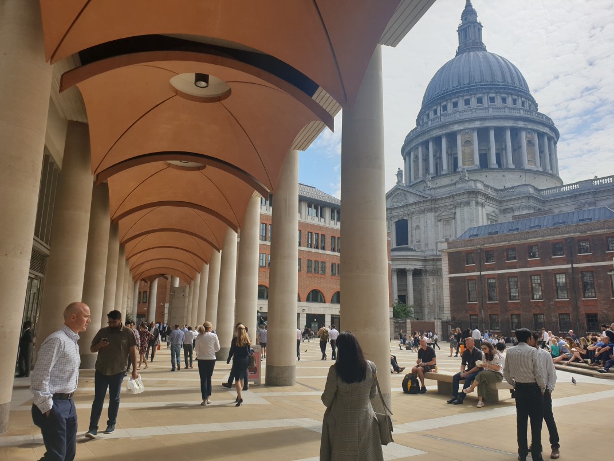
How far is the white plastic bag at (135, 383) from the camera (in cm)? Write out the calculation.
Endpoints: (138, 375), (138, 393)
Real size ≈ 28.3 cm
Size in pixels = 393 − 375 = 18 px
Focal length ≈ 460 px
Depth = focal length × real size ÷ size in pixels = 460 × 28.3 ÷ 18 = 723.2 cm
